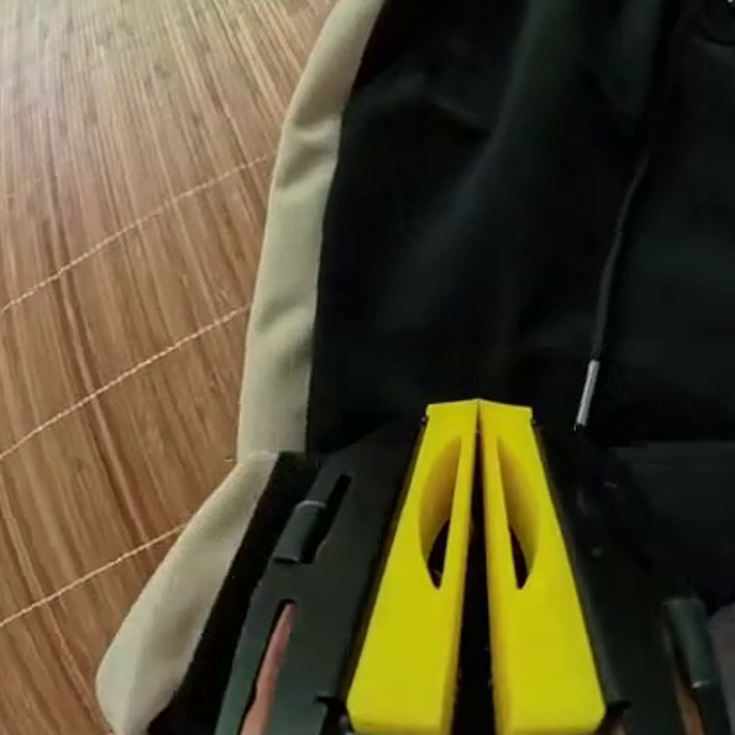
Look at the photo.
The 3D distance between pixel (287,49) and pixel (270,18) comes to three centimetres.
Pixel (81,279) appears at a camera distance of twenty-four centimetres.
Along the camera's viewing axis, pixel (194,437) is twenty-one centimetres out.
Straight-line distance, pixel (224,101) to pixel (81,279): twelve centimetres.
